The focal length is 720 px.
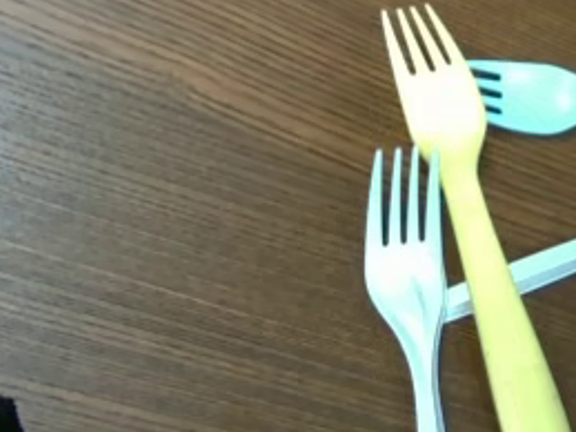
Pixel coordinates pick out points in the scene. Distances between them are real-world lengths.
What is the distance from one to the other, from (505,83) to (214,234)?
111mm

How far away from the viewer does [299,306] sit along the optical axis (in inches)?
9.08

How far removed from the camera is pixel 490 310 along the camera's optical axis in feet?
0.74

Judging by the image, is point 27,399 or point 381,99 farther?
point 381,99

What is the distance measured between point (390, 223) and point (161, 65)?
90mm

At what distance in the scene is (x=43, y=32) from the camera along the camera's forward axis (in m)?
0.23

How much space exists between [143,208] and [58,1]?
0.236 feet

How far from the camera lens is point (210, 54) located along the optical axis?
0.781 ft

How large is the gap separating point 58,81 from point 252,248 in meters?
0.08

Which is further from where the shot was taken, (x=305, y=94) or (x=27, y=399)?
(x=305, y=94)

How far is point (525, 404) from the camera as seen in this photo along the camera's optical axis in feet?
0.73

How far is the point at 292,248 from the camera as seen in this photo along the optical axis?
233 millimetres

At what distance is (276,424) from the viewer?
225mm

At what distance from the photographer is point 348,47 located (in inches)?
9.59

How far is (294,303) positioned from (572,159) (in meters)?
0.11

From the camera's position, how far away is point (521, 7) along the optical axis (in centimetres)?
25.3

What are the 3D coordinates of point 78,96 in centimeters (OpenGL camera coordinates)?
(-6.4, 3.7, -23.2)

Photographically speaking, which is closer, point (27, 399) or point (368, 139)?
point (27, 399)

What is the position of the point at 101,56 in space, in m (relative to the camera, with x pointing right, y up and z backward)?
(-0.058, 0.051, -0.234)

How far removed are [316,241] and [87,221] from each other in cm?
7.0

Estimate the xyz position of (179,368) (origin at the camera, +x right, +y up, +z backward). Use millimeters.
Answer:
(-32, -45, -225)
